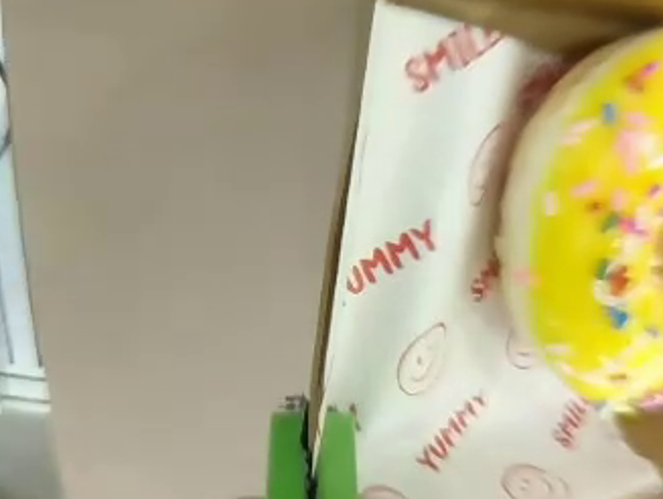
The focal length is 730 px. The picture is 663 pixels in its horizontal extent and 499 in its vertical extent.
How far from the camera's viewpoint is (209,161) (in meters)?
0.376

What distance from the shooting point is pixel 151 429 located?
1.556 ft

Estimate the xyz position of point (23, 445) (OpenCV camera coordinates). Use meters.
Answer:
(-0.756, 0.488, 1.667)

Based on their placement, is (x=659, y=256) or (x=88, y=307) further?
(x=88, y=307)

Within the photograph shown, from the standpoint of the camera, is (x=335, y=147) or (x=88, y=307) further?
(x=88, y=307)

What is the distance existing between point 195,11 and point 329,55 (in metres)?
0.068

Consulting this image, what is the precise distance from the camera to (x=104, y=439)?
0.481 m

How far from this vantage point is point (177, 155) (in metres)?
0.374

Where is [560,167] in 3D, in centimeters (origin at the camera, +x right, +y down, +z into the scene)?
(4.7, -1.7, 14.4)

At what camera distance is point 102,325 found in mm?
431

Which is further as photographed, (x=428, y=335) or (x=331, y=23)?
(x=331, y=23)

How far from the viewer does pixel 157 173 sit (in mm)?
379

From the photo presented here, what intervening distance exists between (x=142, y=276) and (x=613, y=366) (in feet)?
1.009

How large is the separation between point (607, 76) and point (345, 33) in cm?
21.5

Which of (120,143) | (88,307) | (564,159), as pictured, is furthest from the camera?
(88,307)

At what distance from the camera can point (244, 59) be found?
0.348 meters

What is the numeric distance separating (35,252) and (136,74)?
5.06 inches

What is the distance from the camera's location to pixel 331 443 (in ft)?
0.413

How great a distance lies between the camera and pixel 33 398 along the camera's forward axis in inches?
25.82

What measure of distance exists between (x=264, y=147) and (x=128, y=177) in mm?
76

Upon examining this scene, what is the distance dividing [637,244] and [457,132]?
0.152 feet

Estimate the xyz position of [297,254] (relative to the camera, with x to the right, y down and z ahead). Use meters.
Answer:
(-0.019, 0.003, 0.404)

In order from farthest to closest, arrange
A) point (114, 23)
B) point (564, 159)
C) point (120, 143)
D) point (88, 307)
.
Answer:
point (88, 307) → point (120, 143) → point (114, 23) → point (564, 159)
